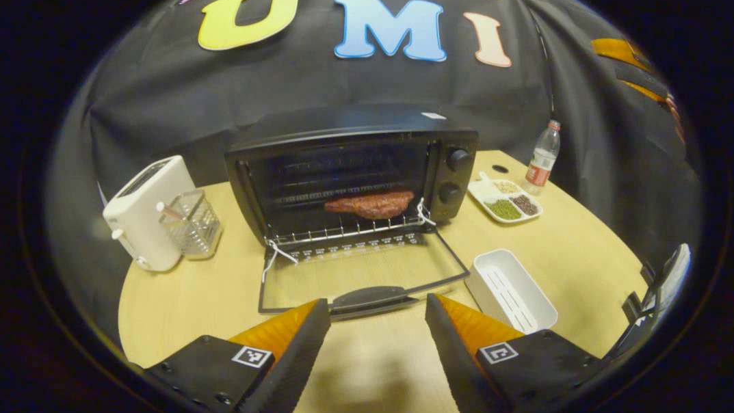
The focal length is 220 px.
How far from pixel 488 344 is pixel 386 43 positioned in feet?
2.321

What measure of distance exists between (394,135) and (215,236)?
380mm

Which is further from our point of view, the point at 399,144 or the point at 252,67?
the point at 252,67

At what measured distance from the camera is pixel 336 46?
0.432 meters

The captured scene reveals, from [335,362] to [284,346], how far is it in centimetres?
17.6

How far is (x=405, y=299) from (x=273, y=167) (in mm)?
260

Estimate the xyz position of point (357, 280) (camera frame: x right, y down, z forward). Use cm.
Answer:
(-1.4, 12.1, 29.9)

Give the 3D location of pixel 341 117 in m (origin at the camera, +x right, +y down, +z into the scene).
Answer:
(-0.042, -0.160, 0.317)

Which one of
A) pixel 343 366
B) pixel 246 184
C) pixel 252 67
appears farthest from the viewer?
pixel 252 67

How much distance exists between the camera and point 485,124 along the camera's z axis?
2.188 feet

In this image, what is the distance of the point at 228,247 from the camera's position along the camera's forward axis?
1.165 feet

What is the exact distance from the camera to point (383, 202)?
12.20 inches

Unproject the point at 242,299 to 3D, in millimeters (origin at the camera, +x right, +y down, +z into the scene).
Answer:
(-188, 160, 262)

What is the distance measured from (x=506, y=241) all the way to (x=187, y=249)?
1.965 feet

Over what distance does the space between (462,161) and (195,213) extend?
433 millimetres

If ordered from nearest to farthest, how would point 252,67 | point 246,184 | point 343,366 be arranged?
point 343,366 < point 246,184 < point 252,67

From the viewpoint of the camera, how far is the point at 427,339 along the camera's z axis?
213 millimetres

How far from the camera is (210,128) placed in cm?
45.5

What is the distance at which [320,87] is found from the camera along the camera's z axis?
502mm

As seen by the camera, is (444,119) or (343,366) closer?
(343,366)

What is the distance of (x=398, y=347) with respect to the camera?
0.208 metres

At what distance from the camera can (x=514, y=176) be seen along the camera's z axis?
20.82 inches

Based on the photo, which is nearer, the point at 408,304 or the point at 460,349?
the point at 460,349
